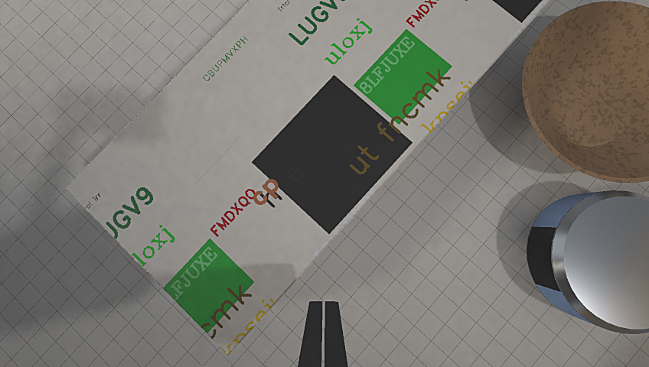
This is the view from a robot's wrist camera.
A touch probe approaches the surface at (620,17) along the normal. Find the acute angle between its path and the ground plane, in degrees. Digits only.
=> 44
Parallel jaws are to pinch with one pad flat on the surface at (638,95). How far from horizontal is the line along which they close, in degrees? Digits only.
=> 45
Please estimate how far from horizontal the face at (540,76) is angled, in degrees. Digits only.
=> 45
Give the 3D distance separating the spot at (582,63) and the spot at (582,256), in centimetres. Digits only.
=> 14
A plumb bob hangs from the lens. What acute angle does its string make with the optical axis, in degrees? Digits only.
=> 7
